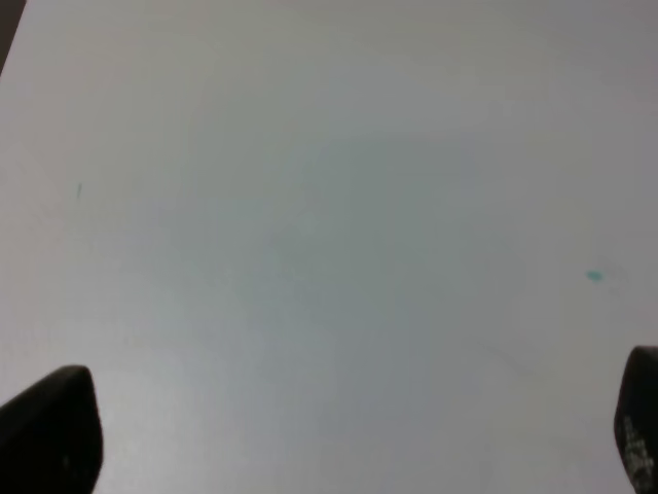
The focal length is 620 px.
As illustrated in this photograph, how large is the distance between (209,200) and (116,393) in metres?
0.136

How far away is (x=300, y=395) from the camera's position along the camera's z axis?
1.144 feet

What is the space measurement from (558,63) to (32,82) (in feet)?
1.304

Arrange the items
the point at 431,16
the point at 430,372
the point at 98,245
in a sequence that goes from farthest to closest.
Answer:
1. the point at 431,16
2. the point at 98,245
3. the point at 430,372

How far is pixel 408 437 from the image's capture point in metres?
0.338

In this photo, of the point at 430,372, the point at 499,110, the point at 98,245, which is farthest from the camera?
the point at 499,110

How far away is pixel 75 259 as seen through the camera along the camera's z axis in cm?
39.2

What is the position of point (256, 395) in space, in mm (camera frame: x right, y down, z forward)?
(-40, 84, 348)

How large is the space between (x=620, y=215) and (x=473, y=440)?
18.4cm

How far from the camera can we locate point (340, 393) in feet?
1.147

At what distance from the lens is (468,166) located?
0.433 m

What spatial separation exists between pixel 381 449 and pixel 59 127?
1.024 ft

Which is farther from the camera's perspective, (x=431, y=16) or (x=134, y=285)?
(x=431, y=16)

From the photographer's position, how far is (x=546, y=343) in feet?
1.203

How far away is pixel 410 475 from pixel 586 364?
0.396ft

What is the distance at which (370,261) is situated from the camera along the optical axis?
394 millimetres

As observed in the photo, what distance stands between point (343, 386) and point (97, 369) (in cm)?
13.9

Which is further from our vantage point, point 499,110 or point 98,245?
point 499,110

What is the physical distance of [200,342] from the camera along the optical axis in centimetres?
36.4

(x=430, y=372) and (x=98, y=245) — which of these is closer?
(x=430, y=372)

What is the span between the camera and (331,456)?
1.090 ft

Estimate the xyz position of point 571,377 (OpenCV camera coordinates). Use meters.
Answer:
(0.137, 0.075, 0.356)

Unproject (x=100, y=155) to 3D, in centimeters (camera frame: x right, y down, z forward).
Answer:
(-15.7, -6.1, 43.4)
